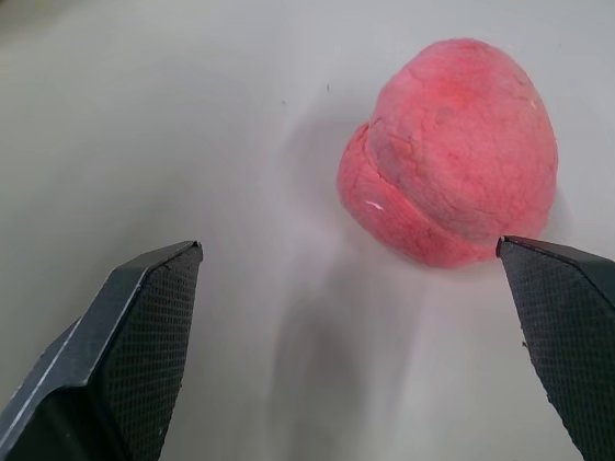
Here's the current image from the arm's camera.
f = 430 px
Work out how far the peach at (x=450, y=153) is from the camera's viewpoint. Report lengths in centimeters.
Estimated at 12.2cm.
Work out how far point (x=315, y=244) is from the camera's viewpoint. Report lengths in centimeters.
Estimated at 15.8cm.
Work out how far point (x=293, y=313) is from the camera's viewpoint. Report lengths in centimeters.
Estimated at 14.0cm.
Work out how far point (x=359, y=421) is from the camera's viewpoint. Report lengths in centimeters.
Estimated at 12.0cm.
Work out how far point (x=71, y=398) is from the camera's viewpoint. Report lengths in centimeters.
Estimated at 5.6cm.
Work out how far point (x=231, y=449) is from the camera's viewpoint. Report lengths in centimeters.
Estimated at 11.3cm.
